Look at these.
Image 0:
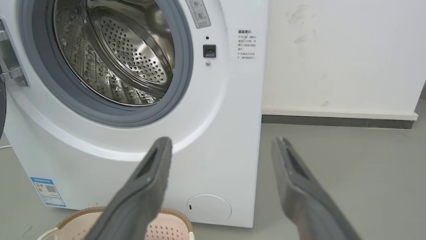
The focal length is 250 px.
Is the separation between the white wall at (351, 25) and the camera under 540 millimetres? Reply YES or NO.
NO.
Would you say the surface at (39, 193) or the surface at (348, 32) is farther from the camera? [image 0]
The surface at (348, 32).
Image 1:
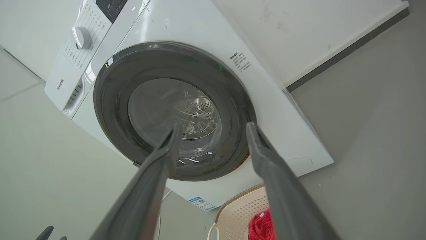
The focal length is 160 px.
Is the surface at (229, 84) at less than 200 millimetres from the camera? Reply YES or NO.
NO.
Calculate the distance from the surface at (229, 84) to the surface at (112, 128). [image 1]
417 millimetres.
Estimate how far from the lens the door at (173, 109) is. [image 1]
556 millimetres.
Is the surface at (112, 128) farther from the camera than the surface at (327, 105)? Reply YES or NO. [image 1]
NO.
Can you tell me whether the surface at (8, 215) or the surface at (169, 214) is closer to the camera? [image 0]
The surface at (169, 214).
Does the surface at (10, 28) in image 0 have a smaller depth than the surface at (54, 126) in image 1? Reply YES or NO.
YES.
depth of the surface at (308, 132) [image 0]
1092 millimetres.
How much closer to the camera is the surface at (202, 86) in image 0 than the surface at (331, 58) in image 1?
398 millimetres.
